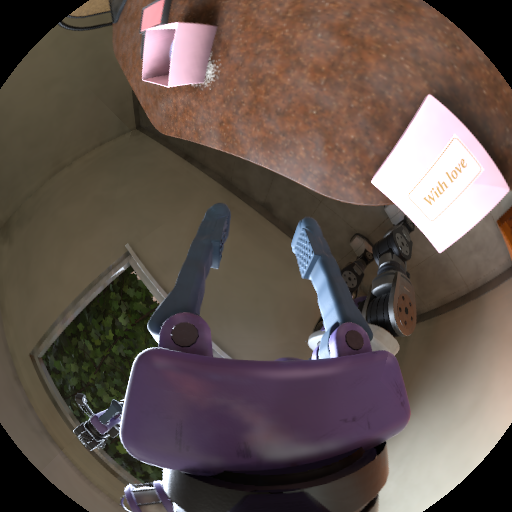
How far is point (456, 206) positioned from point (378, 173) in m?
0.084

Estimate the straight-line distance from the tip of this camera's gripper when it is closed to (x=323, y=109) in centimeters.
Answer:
14.3

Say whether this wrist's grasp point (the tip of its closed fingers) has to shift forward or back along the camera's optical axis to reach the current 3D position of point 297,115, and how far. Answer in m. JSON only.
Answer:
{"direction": "forward", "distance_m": 0.024}

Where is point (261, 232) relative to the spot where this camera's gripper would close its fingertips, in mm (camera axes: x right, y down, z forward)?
(34, -147, 1174)

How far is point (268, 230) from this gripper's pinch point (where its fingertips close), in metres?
1.212

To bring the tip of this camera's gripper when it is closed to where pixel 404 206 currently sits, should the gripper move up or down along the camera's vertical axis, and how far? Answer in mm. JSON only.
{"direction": "up", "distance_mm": 26}

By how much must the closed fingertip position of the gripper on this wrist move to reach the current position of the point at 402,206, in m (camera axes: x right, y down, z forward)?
(0.133, -0.026, -0.003)

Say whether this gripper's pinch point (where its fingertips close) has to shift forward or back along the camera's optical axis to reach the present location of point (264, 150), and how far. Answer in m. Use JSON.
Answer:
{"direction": "forward", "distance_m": 0.084}

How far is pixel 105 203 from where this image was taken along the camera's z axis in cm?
112.8

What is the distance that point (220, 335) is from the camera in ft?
3.003

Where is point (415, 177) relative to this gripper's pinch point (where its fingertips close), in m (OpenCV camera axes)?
(0.133, -0.047, -0.028)

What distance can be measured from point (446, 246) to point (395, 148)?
10.9 cm

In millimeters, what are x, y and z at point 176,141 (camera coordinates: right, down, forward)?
(-842, -1213, 1562)

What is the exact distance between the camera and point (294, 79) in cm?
12.7

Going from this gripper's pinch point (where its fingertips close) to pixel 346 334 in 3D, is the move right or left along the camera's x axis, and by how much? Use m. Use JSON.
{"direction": "right", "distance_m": 0.031}

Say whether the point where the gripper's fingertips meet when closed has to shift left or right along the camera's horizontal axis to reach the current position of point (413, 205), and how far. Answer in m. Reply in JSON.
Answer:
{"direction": "right", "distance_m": 0.141}

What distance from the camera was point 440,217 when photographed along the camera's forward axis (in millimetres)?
106

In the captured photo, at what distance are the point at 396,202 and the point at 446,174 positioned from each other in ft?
0.196

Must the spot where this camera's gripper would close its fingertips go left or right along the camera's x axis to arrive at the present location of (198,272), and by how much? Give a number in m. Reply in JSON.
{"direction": "left", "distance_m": 0.031}

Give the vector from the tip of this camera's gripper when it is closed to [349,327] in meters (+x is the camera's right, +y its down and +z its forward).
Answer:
(0.034, 0.050, -0.068)
